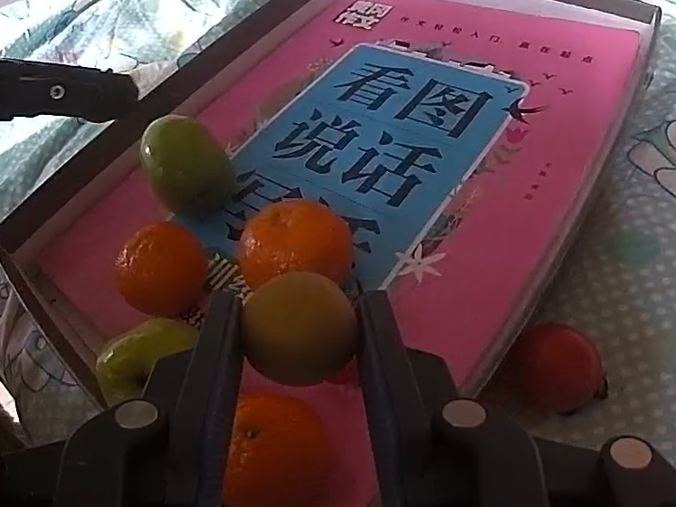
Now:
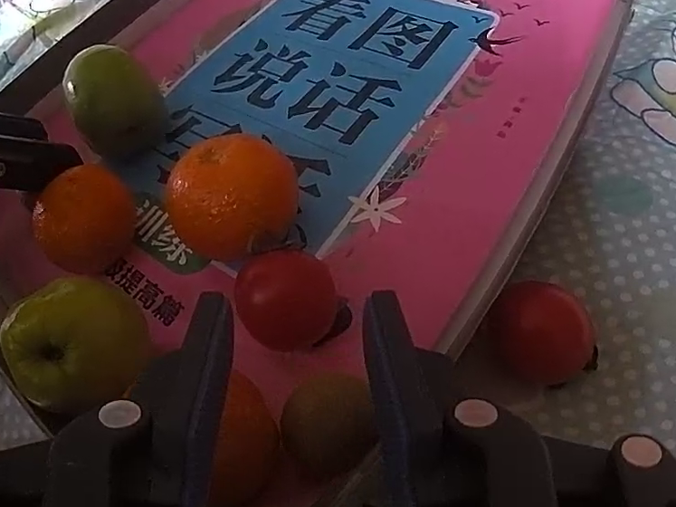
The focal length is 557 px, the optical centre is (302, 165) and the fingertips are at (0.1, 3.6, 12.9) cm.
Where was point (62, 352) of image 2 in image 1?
[148, 381]
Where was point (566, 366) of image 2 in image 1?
[576, 395]
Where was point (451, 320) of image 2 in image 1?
[479, 359]
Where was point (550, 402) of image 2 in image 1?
[563, 426]
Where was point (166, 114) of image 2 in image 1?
[233, 177]
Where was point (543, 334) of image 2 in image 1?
[555, 367]
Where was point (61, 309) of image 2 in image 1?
[154, 345]
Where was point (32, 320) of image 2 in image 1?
[129, 353]
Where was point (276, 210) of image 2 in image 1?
[333, 265]
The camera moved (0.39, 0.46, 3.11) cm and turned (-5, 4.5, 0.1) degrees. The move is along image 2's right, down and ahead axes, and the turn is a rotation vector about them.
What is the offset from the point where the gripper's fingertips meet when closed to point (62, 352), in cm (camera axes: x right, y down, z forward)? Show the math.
Match in image 1: (148, 381)
Lens distortion: too large to triangulate
Estimated depth: about 12.6 cm
Right of the camera: about -6.1 cm
Down from the camera: about 4.7 cm
Offset = (right, down, depth) - fingertips = (-6.1, 4.7, 12.6) - (0.1, 3.6, 12.9) = (-6.2, 1.1, -0.3) cm
Is that point where the fingertips would close? no
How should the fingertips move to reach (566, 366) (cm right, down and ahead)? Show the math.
Match in image 1: (576, 395)
Lens distortion: too large to triangulate
Estimated depth: about 13.0 cm
Right of the camera: about 7.0 cm
Down from the camera: about 5.4 cm
Offset = (right, down, depth) - fingertips = (7.0, 5.4, 13.0) - (0.1, 3.6, 12.9) = (6.9, 1.8, 0.1) cm
Is that point where the fingertips would close? no
